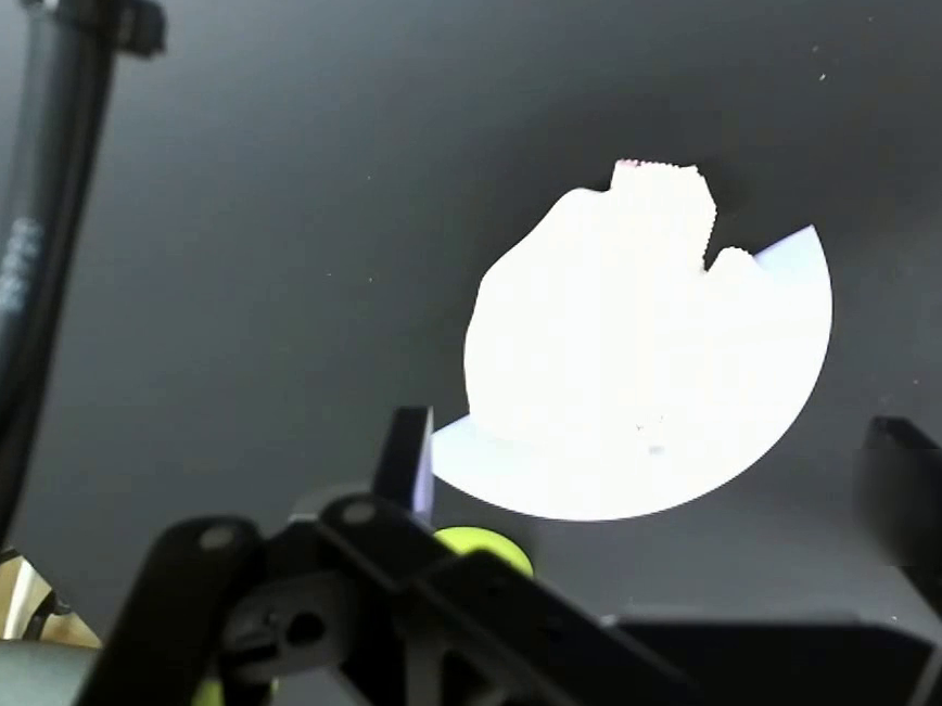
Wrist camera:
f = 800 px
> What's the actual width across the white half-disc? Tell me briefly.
I'd estimate 19.0 cm.
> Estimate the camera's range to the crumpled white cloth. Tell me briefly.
It's about 42.4 cm away.
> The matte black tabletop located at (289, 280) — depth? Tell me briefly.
43.4 cm.
